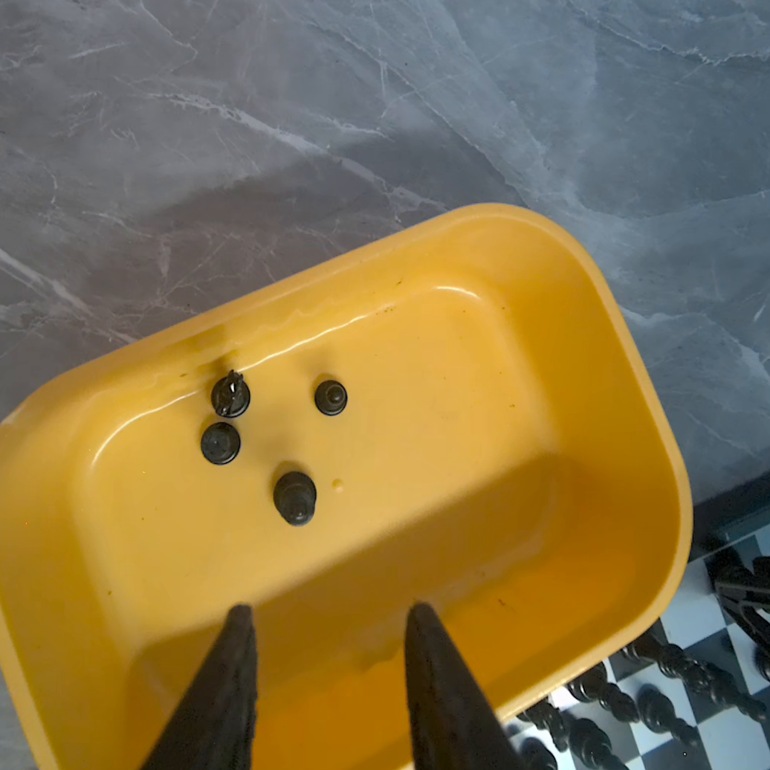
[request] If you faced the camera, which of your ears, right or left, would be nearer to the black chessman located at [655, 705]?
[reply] left
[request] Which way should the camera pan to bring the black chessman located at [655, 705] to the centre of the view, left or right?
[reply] right
